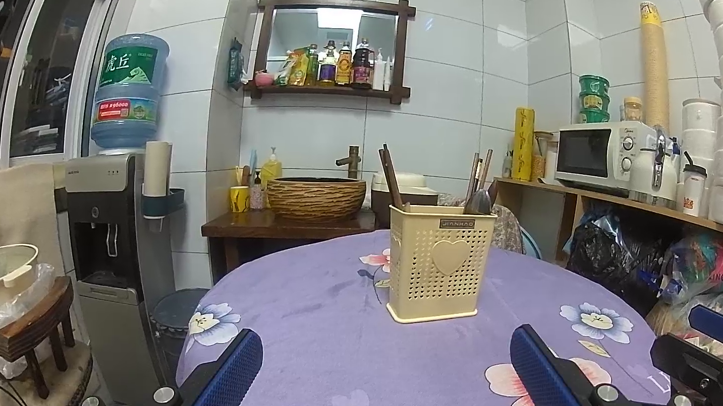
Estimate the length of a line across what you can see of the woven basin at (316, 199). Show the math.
Real size: about 34.3 cm
Edges: (269, 199), (363, 199)
Size in the image = 363 - 269 = 94 px
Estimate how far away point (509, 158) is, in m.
1.470
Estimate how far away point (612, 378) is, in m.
0.278
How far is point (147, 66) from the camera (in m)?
0.641
